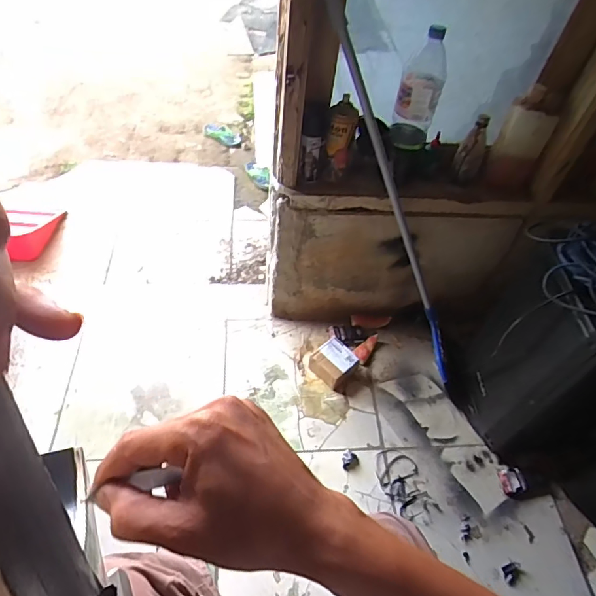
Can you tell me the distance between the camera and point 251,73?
2469mm

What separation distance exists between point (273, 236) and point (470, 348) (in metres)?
0.605

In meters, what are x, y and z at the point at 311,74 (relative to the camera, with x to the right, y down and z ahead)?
(0.025, -0.425, 0.853)

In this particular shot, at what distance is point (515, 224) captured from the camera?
104.1cm

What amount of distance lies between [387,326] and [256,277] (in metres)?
0.447

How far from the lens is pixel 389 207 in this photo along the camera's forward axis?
1028 mm

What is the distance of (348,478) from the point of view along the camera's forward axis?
104.9 cm

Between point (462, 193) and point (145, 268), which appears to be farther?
point (145, 268)

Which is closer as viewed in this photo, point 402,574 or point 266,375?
point 402,574

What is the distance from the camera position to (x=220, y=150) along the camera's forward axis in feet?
6.329

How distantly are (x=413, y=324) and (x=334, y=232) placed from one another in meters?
0.409

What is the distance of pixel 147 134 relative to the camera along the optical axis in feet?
6.492

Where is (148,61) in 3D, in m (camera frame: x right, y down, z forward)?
(-0.786, -1.243, 2.360)

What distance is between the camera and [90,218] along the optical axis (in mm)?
1582

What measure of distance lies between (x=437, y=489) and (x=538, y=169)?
30.54 inches

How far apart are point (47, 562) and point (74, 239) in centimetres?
153.9

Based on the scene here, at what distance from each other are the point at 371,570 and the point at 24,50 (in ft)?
9.065

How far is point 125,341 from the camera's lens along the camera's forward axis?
1250 mm

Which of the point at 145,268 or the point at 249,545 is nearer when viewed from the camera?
the point at 249,545

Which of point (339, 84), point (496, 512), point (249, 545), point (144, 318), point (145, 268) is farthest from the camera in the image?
point (145, 268)

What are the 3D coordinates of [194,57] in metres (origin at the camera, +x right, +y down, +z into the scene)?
(-0.557, -1.294, 2.420)

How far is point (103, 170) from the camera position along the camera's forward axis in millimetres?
1769

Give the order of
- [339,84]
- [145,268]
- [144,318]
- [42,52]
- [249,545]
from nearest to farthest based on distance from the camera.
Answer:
[249,545] < [339,84] < [144,318] < [145,268] < [42,52]
